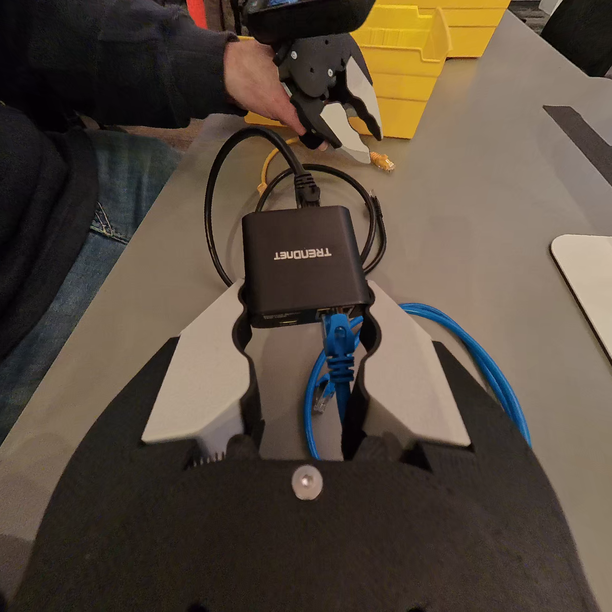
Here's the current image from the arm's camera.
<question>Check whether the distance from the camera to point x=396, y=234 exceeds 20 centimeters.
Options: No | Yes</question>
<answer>Yes</answer>
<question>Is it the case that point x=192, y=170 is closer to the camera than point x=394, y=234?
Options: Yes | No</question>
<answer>No</answer>
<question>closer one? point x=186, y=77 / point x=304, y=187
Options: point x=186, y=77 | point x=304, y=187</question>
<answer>point x=304, y=187</answer>
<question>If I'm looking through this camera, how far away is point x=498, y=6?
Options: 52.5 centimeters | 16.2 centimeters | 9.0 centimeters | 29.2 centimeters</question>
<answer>52.5 centimeters</answer>
